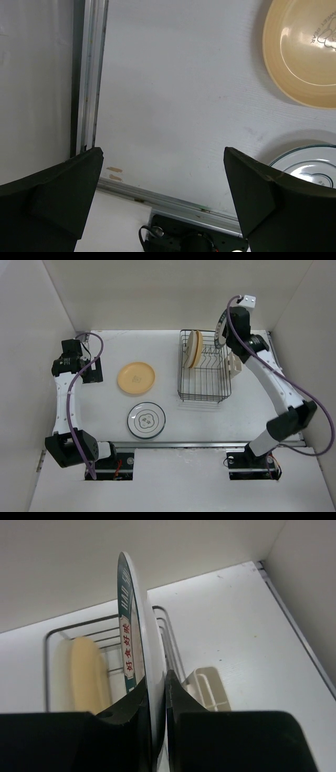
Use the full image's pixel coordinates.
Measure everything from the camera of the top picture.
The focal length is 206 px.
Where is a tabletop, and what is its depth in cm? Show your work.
Location: (173, 79)
Edges: (98, 108), (313, 108)
Size in the image = 313 - 98 = 215 px
True size: about 34.9 cm
Depth = focal length * true size / size in the image = 206 * 34.9 / 215 = 33.4 cm
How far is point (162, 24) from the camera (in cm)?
30.4
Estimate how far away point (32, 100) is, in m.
0.320
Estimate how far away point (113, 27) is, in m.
0.317
